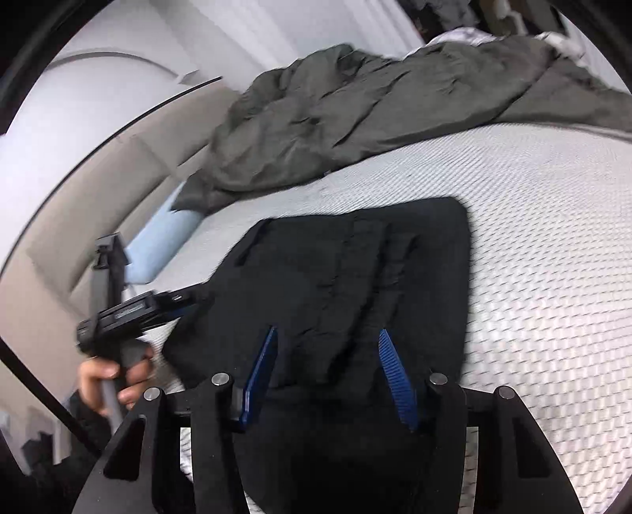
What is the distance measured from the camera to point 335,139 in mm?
466

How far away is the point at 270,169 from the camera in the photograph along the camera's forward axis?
0.57 m

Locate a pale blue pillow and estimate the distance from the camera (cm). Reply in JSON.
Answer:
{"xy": [166, 246], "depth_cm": 72.2}

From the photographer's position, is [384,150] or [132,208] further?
[132,208]

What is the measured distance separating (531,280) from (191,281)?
22.53 inches

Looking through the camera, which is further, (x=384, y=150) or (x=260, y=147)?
(x=260, y=147)

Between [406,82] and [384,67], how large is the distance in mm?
153

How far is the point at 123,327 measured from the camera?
0.19 m

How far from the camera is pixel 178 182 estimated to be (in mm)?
1135

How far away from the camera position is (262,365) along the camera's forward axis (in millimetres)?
89

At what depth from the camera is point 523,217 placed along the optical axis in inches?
6.66

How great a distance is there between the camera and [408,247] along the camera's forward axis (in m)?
0.19

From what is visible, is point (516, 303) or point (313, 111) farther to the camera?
point (313, 111)

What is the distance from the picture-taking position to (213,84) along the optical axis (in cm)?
137.6

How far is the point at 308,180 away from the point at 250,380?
51.8 centimetres

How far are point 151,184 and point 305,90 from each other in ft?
3.20

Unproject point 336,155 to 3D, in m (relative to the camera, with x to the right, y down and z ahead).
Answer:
(0.025, -0.239, 0.465)

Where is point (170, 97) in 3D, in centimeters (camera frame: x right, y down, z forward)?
(-109.8, -123.2, 113.8)
